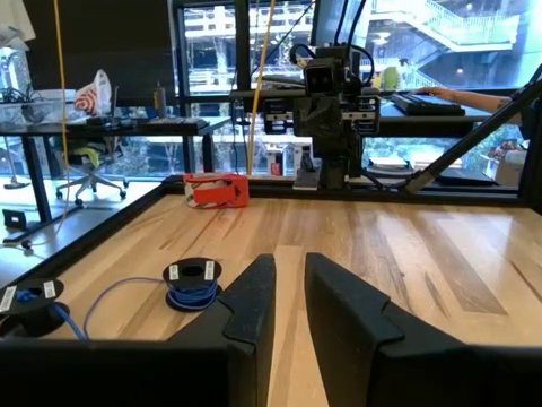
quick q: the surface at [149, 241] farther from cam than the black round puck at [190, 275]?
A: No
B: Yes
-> B
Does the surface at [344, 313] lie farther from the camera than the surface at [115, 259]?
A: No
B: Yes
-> A
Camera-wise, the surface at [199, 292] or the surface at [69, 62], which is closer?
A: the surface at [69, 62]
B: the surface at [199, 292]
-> B
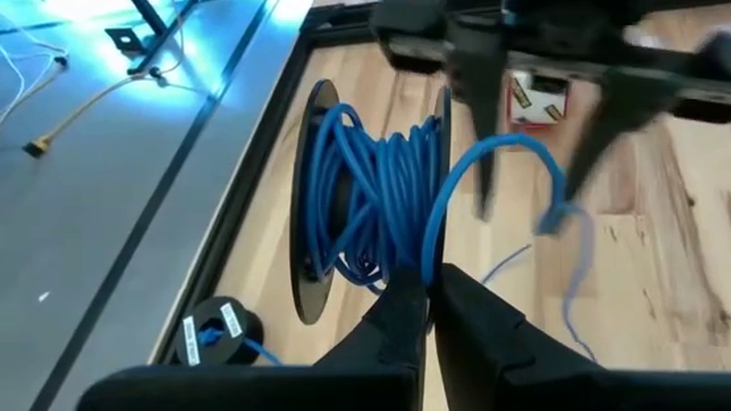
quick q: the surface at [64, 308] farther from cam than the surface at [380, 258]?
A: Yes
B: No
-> A
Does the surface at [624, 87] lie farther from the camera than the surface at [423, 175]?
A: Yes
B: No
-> A
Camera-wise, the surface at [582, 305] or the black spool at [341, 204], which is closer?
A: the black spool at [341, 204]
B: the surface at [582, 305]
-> A
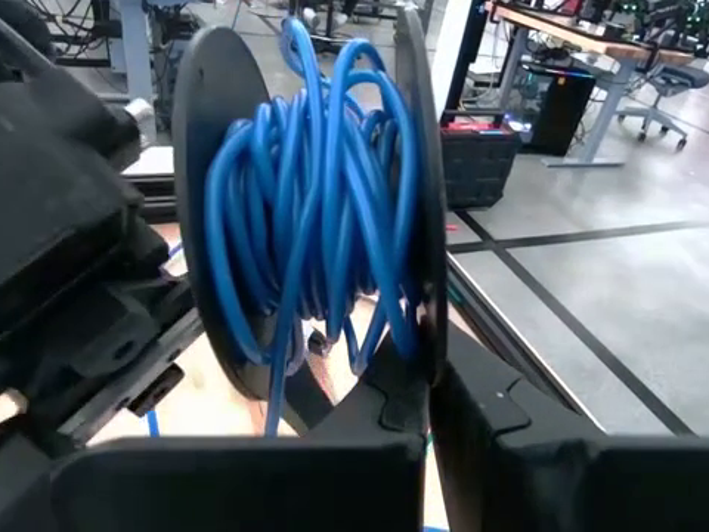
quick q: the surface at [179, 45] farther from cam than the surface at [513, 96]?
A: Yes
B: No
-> B
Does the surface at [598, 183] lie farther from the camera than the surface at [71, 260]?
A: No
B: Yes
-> B
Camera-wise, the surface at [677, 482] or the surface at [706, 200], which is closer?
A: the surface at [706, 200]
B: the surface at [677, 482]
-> B
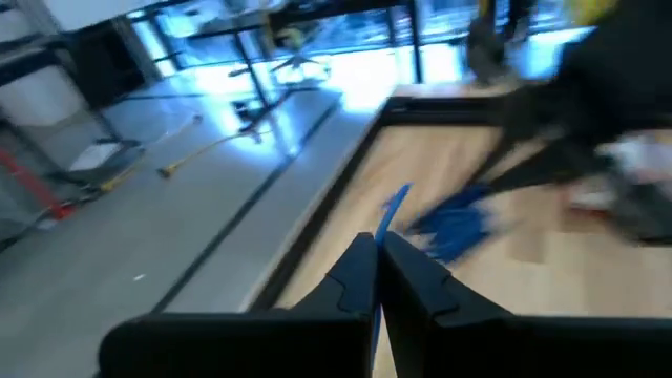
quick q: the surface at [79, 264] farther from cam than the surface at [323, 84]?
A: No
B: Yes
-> A
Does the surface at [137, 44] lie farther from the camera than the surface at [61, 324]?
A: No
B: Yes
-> B
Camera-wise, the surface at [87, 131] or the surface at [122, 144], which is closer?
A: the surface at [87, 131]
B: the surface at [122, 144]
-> B
